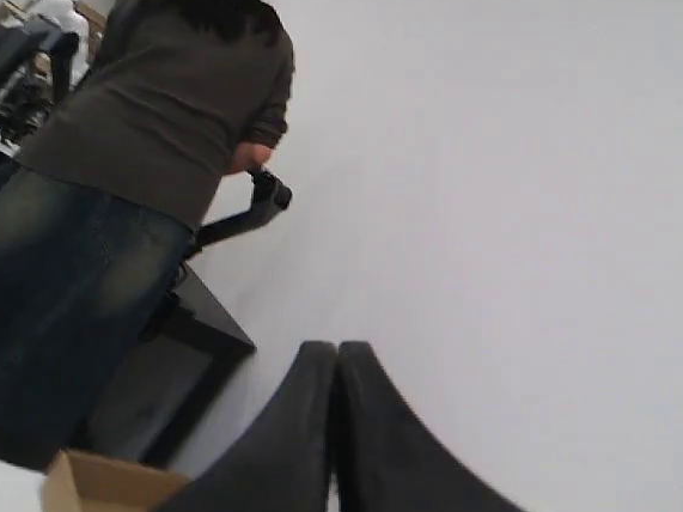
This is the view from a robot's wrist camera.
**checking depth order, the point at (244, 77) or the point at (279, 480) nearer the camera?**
The point at (279, 480)

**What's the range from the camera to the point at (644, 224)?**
About 38 inches

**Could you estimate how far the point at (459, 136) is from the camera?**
About 53 inches

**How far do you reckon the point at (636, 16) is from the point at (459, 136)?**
About 16 inches

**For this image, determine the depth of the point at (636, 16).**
About 45 inches

